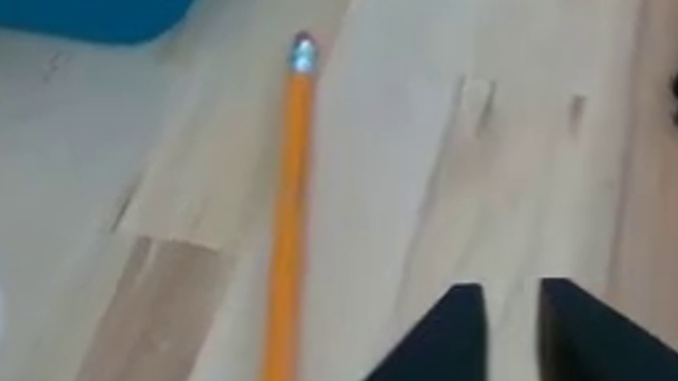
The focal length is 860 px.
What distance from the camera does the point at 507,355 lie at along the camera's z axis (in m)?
0.211

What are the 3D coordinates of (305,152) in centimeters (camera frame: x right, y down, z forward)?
(-0.9, -1.1, 25.5)

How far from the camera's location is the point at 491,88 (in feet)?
0.865

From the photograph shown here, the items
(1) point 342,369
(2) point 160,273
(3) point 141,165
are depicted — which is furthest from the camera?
(3) point 141,165

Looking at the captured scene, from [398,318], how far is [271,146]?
69 mm

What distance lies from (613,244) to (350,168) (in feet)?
0.253

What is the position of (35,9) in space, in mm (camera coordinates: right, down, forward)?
(-96, -58, 285)

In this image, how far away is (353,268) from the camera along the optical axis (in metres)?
0.231

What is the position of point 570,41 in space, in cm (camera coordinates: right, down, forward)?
(7.6, -4.9, 27.2)

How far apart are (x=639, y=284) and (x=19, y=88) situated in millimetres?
198

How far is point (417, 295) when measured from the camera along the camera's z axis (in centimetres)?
22.4

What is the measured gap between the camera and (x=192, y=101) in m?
0.272

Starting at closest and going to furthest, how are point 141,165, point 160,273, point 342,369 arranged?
point 342,369 → point 160,273 → point 141,165

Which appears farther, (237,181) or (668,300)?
(237,181)

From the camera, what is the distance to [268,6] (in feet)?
0.969

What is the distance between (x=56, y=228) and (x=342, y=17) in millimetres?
113

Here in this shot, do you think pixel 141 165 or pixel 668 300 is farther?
pixel 141 165

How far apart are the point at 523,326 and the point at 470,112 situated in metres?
0.073

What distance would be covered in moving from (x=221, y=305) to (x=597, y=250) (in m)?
0.101

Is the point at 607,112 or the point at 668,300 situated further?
the point at 607,112

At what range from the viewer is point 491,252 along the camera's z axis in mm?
229

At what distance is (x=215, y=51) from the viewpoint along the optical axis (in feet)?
0.933

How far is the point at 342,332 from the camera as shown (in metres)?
0.220
